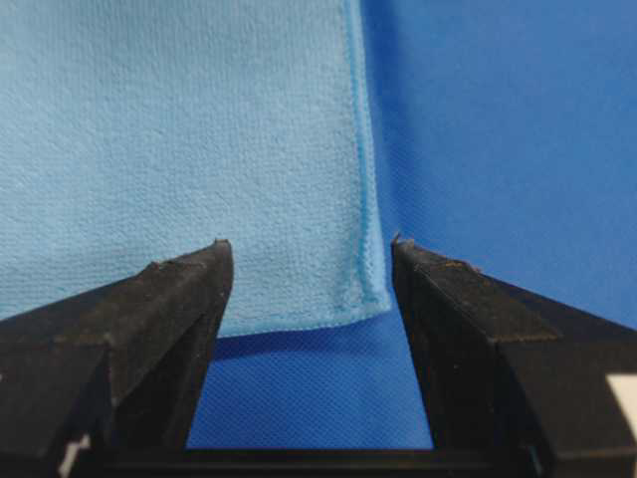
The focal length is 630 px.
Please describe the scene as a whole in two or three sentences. A light blue cloth lies on a dark blue surface, with part of it extending beyond the edge of the view. The black fingers of a gripper reach in from the lower left and lower right. No other loose objects are apparent on the surface.
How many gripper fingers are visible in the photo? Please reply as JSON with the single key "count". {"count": 2}
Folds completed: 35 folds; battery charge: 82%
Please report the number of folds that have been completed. 35 folds have been completed.
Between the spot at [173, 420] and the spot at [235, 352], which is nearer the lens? The spot at [173, 420].
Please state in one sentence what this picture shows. The picture shows a light blue cloth lying on a darker blue surface, with a black gripper in the foreground.
